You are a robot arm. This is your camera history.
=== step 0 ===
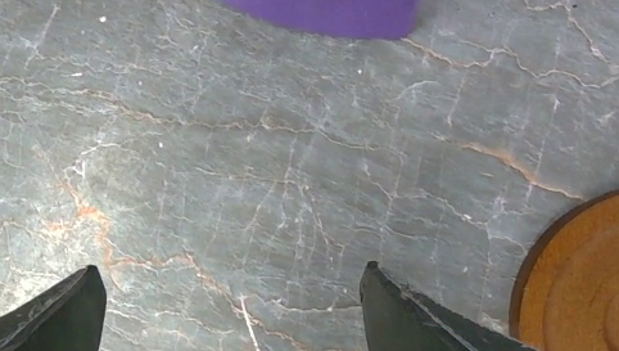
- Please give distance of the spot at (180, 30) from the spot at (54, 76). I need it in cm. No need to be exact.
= 6
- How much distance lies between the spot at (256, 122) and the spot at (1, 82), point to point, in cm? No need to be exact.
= 12
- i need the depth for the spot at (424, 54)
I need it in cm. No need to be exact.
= 25
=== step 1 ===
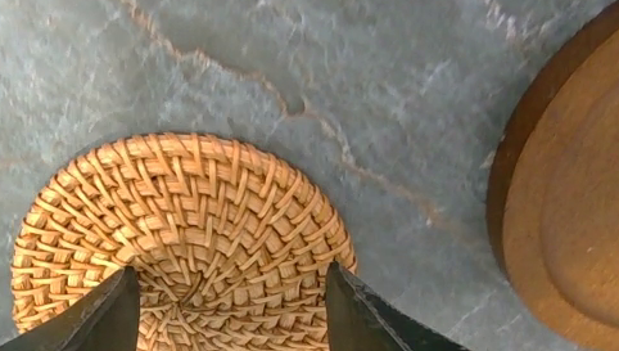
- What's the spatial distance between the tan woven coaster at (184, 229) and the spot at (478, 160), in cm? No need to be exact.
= 8
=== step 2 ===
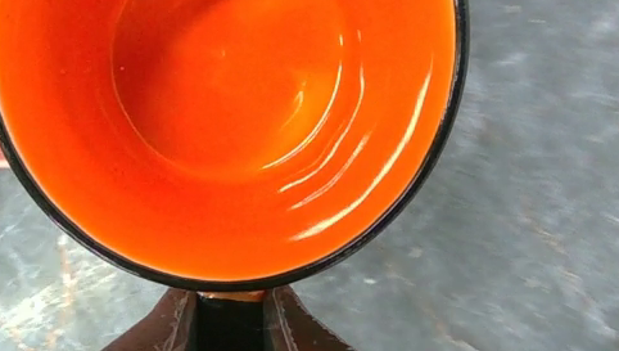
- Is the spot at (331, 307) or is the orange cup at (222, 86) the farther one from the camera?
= spot at (331, 307)
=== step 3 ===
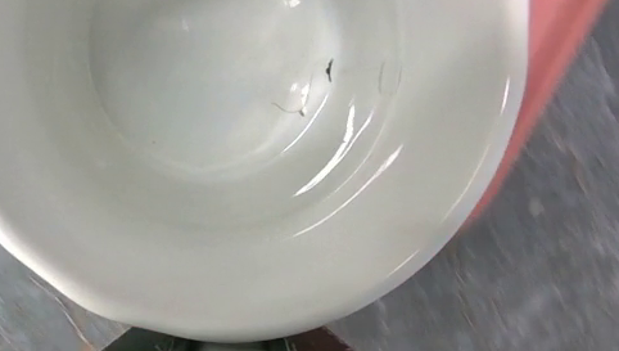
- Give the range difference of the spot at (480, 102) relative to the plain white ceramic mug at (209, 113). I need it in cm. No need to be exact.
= -4
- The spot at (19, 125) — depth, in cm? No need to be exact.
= 9
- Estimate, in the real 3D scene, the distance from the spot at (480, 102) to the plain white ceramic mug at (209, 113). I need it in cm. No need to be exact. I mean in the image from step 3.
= 7
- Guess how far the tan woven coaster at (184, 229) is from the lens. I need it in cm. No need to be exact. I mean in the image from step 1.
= 14
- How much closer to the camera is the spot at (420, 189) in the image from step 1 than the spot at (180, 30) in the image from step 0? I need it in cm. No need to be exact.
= 10
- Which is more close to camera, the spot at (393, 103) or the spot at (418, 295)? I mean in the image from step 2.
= spot at (393, 103)
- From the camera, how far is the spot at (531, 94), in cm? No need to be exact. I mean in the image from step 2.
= 25
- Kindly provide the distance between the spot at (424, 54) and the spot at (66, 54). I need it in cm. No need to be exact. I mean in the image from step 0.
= 16
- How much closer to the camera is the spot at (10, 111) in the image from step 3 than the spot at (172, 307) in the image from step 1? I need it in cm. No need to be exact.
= 6
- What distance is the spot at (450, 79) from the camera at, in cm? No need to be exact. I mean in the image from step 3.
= 10
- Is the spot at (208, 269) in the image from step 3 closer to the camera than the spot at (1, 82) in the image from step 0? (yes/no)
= Yes
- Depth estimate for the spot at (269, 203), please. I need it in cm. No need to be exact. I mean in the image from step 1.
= 14
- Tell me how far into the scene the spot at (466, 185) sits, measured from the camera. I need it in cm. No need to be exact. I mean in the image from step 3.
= 9
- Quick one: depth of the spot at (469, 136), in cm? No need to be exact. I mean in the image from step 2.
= 25
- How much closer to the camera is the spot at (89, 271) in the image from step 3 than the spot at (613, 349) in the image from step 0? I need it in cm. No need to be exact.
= 15
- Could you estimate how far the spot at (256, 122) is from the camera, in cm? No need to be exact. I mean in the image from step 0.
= 25
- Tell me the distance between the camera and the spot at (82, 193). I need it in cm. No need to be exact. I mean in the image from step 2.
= 11
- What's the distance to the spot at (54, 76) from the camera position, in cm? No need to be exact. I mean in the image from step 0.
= 24
